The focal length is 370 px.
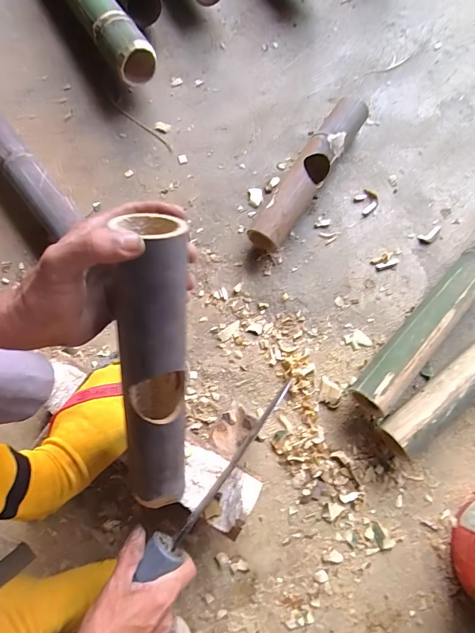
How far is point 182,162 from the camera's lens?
1.954 ft

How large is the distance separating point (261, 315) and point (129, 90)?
41.5 cm

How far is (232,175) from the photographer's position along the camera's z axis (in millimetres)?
590

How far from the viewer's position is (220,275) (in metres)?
0.557

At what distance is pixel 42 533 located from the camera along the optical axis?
0.471m

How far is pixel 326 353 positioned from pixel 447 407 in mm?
160

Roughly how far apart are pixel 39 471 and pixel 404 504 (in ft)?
1.418

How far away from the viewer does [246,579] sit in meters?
0.459

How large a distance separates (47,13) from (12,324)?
0.729 m

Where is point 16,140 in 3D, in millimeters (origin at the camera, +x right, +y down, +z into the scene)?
(-329, -262, 557)

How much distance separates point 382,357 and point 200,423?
256mm

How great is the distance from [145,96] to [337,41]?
13.10 inches

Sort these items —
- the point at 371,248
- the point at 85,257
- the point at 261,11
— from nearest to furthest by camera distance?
1. the point at 85,257
2. the point at 371,248
3. the point at 261,11

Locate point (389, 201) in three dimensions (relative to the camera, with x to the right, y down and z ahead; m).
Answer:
(0.234, -0.178, 0.576)

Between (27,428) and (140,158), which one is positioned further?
(140,158)

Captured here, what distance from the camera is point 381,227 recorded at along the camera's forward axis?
56.8 cm

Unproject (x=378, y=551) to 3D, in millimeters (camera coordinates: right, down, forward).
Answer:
(177, 295, 469)

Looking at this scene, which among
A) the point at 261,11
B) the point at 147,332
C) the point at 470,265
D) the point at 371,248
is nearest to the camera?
the point at 147,332

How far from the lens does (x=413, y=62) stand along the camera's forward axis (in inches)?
24.42

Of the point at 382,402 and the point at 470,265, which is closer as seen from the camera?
the point at 382,402

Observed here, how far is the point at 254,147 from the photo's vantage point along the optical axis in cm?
59.7

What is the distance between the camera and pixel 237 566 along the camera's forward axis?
18.15 inches

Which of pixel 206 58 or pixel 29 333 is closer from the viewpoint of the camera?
pixel 29 333
